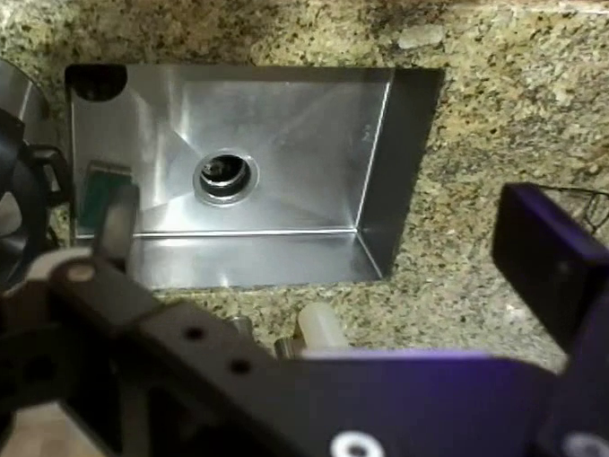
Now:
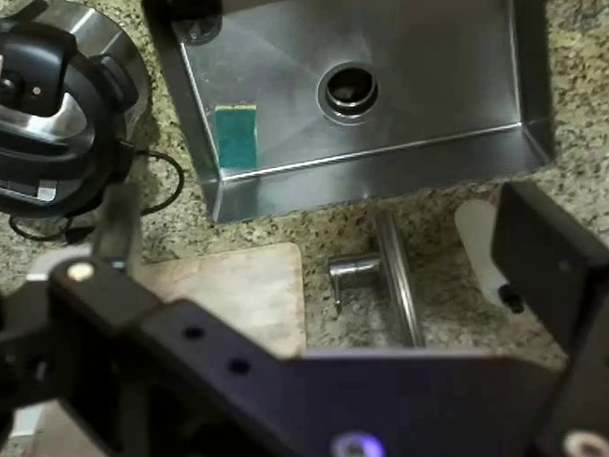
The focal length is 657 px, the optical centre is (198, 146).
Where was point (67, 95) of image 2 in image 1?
[8, 192]
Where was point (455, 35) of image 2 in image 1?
[327, 147]
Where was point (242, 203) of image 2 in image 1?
hidden
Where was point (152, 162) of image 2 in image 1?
hidden
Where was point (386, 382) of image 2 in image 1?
on the gripper
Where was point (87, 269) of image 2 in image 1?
on the gripper
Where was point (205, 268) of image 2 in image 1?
hidden
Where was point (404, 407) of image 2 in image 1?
on the gripper
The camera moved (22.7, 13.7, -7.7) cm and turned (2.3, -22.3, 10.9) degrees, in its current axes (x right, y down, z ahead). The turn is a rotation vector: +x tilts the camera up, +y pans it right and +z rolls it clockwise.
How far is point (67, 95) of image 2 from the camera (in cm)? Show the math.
Match in image 1: (8, 192)
Lens distortion: small
Corrected for the turn = (8, 192) rotated by (-2.3, 22.3, -10.9) degrees = (282, 227)
Disparity in x = 282 − 67 = 215 px
Pixels from centre = 282 − 198 = 84 px
Depth = (focal length × move right − pixels from centre × move ahead) ÷ disparity = (657 × 22.7 − 84 × (-7.7)) ÷ 215 = (14913.9 − (-646.8)) ÷ 215 = 15560.7 ÷ 215 = 72.4 cm
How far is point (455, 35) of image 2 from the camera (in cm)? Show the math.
Match in image 1: (327, 147)
Lens distortion: small
Corrected for the turn = (327, 147) rotated by (-2.3, 22.3, -10.9) degrees = (630, 120)
Disparity in x = 630 − 455 = 175 px
Pixels from centre = 630 − 198 = 432 px
Depth = (focal length × move right − pixels from centre × move ahead) ÷ disparity = (657 × 22.7 − 432 × (-7.7)) ÷ 175 = (14913.9 − (-3326.4)) ÷ 175 = 18240.3 ÷ 175 = 104.2 cm
